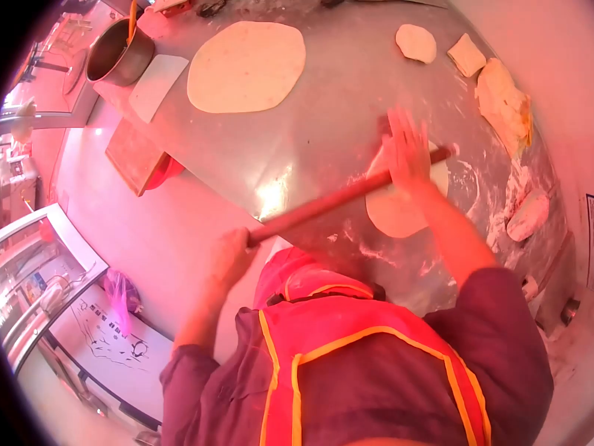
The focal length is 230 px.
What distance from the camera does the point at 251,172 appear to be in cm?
42.9

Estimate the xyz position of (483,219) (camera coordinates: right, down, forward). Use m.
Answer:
(0.497, -0.011, 0.463)

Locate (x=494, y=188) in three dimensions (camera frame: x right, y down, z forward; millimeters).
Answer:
(532, -98, 441)

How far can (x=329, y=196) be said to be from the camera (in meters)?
0.441

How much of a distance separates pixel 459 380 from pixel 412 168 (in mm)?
345

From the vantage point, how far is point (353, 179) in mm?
430

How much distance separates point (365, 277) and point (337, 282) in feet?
0.330

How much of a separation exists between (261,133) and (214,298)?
301mm

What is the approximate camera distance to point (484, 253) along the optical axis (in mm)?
264

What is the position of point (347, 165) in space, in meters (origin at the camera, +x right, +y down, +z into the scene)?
(0.097, -0.113, 0.428)

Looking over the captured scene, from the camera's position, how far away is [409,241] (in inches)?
18.54

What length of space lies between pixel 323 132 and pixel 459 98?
347 millimetres

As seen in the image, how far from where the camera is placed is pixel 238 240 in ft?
1.294

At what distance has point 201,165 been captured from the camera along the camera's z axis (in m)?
0.414

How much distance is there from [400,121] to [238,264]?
387 millimetres

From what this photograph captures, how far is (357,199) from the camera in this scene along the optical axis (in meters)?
0.443

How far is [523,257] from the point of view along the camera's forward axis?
0.501 m
